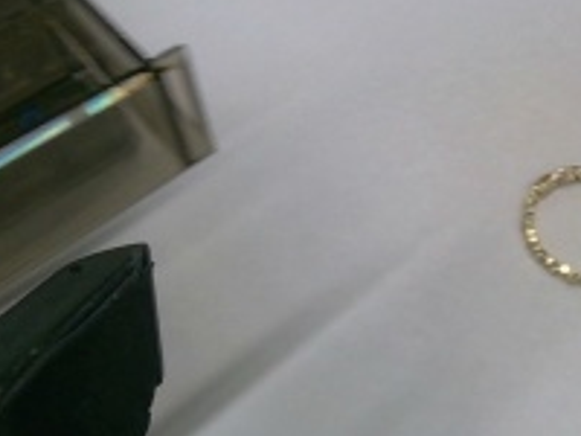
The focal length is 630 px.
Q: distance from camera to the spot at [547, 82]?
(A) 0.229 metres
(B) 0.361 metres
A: (A)
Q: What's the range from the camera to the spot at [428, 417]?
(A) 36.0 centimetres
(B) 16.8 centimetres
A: (B)
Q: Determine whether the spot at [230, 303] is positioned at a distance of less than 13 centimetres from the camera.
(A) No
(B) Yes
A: (A)
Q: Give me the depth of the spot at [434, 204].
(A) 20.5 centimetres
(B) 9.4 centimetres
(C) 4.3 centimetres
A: (A)
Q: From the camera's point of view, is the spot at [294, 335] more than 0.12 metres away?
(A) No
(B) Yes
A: (B)
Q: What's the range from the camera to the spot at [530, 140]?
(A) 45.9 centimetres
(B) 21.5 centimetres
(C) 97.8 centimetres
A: (B)
